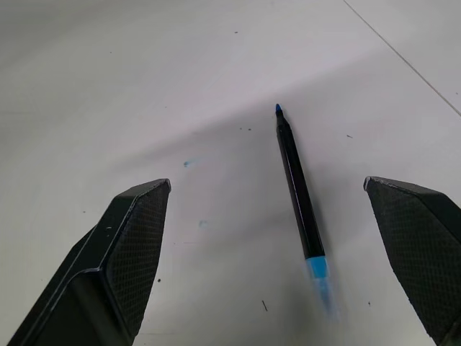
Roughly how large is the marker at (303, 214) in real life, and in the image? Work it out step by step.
Real span ≈ 13.5 cm
Edges: (277, 105), (328, 312)
Span in the image = √((328 − 277)² + (312 − 105)²) = 213 px
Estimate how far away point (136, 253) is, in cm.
7.1
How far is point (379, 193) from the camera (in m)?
0.095
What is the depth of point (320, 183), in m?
0.181
